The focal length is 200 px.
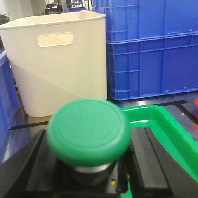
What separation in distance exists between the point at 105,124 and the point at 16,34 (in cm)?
40.3

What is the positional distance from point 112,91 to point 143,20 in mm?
197

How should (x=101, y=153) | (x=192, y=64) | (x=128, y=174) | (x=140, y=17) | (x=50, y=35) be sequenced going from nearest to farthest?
(x=101, y=153), (x=128, y=174), (x=50, y=35), (x=140, y=17), (x=192, y=64)

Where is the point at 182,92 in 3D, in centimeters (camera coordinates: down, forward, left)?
(-1.8, 58.4, -23.5)

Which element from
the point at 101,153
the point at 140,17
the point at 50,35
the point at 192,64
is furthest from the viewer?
the point at 192,64

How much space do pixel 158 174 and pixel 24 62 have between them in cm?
42.8

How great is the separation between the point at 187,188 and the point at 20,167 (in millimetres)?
61

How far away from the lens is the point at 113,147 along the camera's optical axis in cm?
7.9

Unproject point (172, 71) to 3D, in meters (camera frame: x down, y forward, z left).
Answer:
(-0.075, 0.551, -0.196)

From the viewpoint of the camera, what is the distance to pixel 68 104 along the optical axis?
0.096m

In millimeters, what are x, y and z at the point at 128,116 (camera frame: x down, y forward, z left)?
(39, 464, -68)

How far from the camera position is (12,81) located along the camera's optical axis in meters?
0.502

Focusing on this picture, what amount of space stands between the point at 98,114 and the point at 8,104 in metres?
0.444

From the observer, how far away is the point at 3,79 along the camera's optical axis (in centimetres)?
45.9

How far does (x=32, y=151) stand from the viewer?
0.296 ft

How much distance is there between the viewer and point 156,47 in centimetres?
51.3

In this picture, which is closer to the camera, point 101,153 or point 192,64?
point 101,153

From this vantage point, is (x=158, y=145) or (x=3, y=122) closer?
(x=158, y=145)

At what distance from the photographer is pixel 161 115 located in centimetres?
44.5

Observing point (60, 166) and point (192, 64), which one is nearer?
point (60, 166)

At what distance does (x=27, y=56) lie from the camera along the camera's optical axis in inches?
17.43

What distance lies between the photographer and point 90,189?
92 millimetres

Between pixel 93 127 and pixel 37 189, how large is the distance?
0.031 metres
